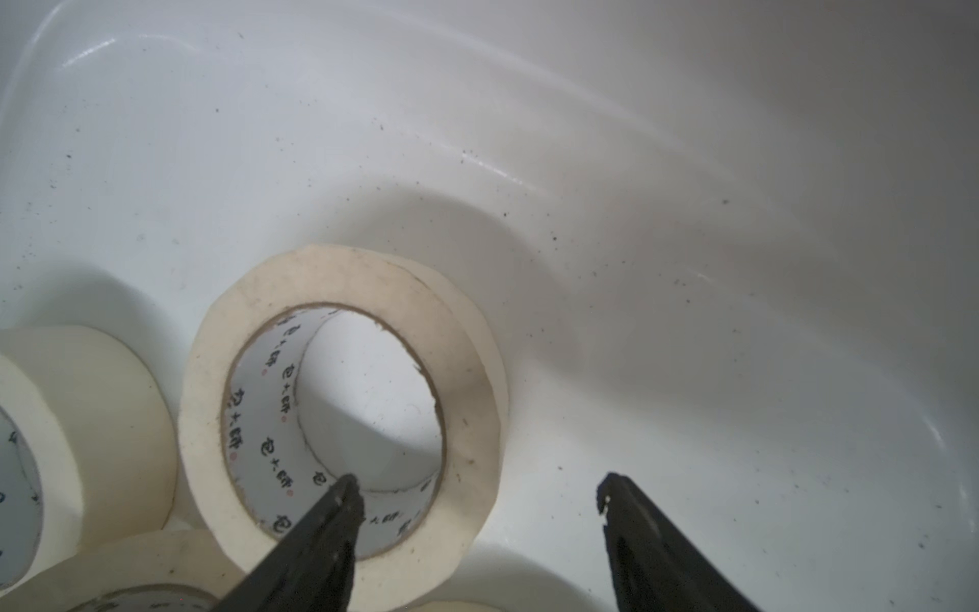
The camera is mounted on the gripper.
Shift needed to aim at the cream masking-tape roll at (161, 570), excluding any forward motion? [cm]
left: 12.4 cm / down: 5.5 cm

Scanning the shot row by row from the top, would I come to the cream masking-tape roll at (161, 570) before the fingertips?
no

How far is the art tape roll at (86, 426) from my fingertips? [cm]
about 16.4 cm

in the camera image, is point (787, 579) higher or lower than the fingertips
lower

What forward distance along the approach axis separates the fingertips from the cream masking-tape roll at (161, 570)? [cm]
about 1.1 cm

